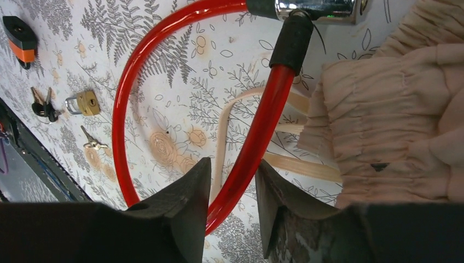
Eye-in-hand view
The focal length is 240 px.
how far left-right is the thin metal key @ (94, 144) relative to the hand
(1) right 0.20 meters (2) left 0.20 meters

2

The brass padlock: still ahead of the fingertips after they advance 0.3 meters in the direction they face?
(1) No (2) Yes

1

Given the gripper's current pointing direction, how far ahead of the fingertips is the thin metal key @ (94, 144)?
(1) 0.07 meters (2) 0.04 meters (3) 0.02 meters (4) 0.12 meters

4

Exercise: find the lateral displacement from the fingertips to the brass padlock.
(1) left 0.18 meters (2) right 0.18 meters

1

